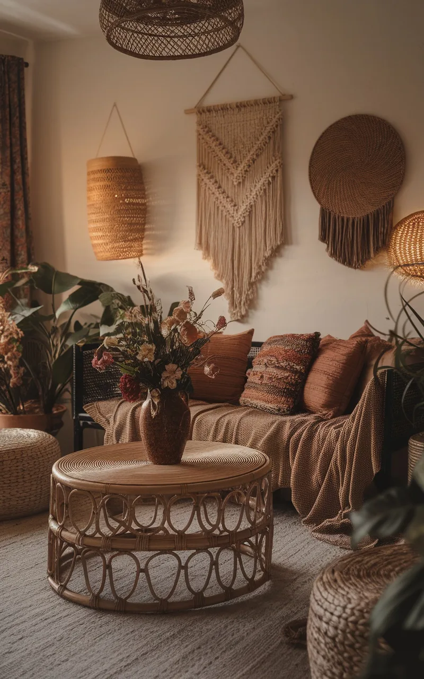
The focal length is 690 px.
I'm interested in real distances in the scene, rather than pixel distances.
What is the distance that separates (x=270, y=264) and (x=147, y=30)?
4.98 ft

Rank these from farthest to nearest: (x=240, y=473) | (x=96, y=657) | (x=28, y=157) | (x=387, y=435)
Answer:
(x=28, y=157) → (x=387, y=435) → (x=240, y=473) → (x=96, y=657)

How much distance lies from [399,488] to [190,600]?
1226mm

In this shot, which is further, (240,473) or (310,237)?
(310,237)

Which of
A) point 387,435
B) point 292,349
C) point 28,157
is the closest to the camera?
point 387,435

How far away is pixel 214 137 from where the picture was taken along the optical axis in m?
4.07

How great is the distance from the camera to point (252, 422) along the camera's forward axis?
10.7 ft

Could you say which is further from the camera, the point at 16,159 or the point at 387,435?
the point at 16,159

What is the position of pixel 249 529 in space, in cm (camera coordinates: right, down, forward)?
(13, 64, 232)

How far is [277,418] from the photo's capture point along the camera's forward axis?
3.24m

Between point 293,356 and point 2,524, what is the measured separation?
1.57 meters

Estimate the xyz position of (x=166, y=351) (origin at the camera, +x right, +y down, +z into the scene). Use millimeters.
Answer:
(-161, 42, 2422)

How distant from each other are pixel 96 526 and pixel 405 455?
1.81m

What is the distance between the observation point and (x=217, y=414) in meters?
3.40

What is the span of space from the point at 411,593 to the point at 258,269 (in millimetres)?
3023

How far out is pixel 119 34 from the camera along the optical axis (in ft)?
8.86

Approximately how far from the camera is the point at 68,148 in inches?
183

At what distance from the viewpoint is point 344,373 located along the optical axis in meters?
3.24

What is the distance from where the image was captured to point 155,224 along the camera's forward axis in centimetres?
435

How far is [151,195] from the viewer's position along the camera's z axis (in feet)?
14.3

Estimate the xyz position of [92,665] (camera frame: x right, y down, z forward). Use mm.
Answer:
(-325, 885, 1873)

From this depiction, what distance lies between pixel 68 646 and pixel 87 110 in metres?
3.53
